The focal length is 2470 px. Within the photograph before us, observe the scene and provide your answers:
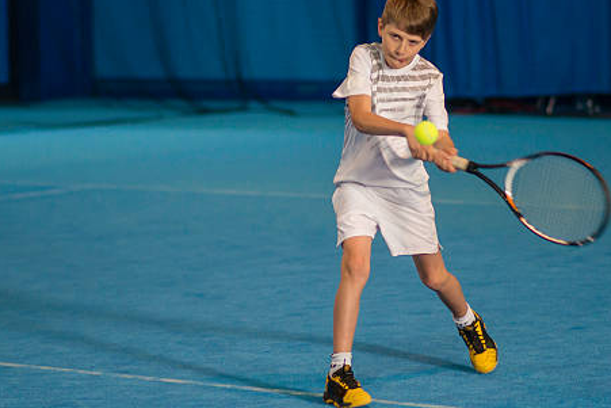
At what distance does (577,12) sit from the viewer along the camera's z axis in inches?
953

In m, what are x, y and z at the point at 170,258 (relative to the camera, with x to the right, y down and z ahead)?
(-0.58, 0.23, 10.63)

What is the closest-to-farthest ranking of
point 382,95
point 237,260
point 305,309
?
point 382,95 → point 305,309 → point 237,260

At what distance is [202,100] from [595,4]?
271 inches

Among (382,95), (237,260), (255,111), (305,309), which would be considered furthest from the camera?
(255,111)

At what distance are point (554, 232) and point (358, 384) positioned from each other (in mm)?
755

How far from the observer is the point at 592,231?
669 cm

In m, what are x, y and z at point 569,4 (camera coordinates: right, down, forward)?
(2.60, -1.96, 24.29)

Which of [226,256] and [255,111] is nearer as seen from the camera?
[226,256]

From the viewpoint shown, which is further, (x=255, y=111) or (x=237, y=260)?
(x=255, y=111)

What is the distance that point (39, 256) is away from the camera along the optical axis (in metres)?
10.8

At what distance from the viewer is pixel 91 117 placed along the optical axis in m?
25.8

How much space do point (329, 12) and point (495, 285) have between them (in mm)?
18892

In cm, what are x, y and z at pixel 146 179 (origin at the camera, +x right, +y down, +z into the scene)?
(-102, -16, 1594)

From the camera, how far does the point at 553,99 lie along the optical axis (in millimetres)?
25026

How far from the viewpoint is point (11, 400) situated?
6656 mm

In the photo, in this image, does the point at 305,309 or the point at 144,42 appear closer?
the point at 305,309

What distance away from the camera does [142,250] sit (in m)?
11.0

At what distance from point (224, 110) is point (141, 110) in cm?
121

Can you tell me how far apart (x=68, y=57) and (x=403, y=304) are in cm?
2216

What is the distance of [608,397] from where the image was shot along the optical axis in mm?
6555

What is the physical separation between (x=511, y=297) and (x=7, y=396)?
2.69 metres
